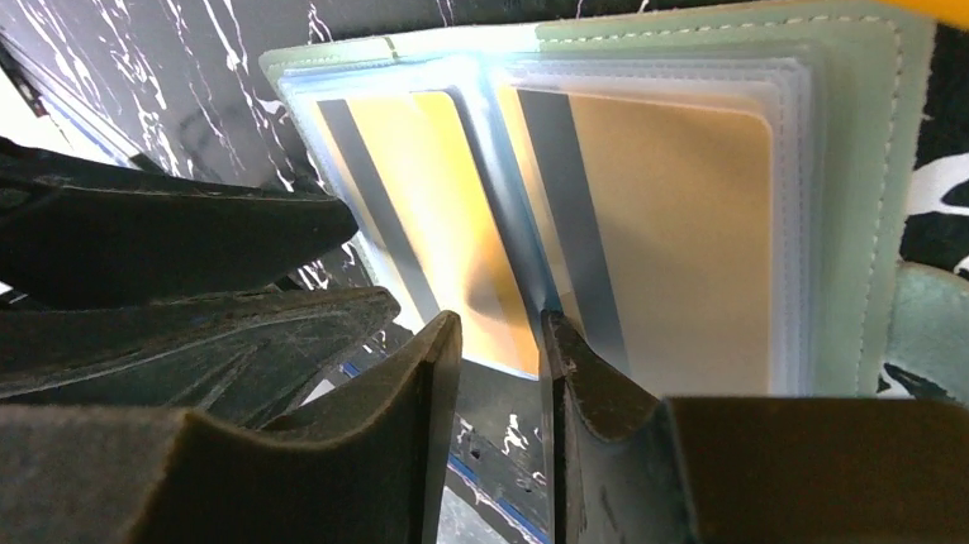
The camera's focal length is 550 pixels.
Prompt: How much space is there between your fingertips and the thin plastic credit cards near (671, 239)?
(A) 6.1 cm
(B) 12.1 cm
(C) 3.1 cm
(D) 23.9 cm
Response: A

